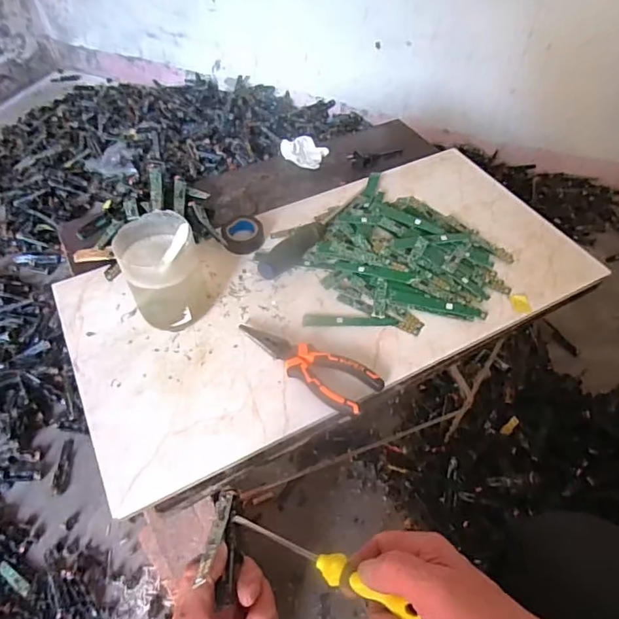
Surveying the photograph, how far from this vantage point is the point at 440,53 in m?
1.19

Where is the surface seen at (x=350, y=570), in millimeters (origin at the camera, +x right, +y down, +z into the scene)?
(27, 174, 316)

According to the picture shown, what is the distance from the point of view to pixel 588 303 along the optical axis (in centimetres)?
108.0

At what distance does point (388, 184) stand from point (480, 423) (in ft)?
1.64

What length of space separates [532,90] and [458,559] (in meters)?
1.21

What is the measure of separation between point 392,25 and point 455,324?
1.00 meters

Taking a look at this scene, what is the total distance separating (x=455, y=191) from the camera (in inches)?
25.77

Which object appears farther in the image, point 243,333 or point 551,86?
point 551,86

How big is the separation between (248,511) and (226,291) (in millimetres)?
472

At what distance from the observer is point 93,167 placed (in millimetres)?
1372

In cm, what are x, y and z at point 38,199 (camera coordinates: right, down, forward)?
(-72.1, -29.2, 126.6)

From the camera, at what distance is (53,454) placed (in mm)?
873

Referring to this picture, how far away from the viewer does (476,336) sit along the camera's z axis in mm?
513

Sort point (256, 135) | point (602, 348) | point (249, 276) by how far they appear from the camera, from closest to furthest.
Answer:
point (249, 276) < point (602, 348) < point (256, 135)

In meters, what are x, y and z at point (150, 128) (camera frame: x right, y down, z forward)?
(-0.475, -0.540, 1.420)

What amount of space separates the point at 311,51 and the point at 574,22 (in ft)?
2.14

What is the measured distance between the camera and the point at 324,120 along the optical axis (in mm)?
1411

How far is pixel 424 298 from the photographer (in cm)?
53.4

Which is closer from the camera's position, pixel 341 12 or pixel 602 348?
pixel 602 348

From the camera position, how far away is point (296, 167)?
2.273 feet

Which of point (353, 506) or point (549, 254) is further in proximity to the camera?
point (353, 506)

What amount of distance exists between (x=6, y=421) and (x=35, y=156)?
869mm

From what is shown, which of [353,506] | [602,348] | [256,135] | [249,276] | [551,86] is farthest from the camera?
[256,135]
